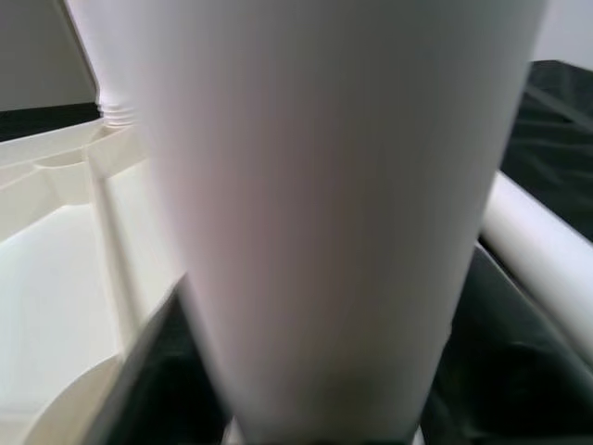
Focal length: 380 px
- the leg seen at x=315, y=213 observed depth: 5 centimetres
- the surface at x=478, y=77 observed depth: 5 centimetres
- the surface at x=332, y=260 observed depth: 5 centimetres
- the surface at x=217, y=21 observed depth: 4 centimetres
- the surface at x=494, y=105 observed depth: 5 centimetres
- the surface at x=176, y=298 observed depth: 7 centimetres
